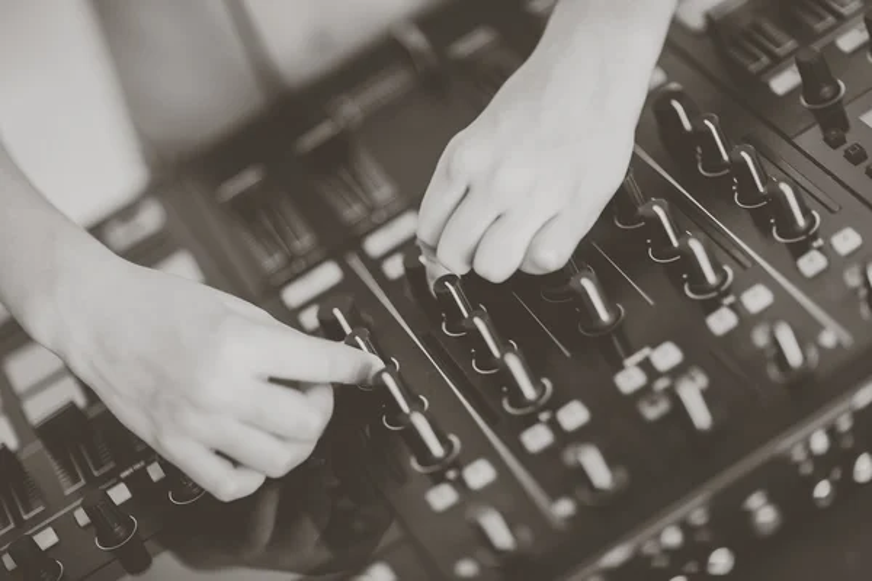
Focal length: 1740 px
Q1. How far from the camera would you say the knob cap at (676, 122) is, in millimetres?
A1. 526 mm

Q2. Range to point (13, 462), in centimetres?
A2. 52.7 cm

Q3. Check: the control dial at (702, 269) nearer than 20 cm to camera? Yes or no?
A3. no

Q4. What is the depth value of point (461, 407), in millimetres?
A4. 494 mm

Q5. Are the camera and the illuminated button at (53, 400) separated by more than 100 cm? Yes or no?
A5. no

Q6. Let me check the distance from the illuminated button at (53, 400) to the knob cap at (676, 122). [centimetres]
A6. 21.6 cm

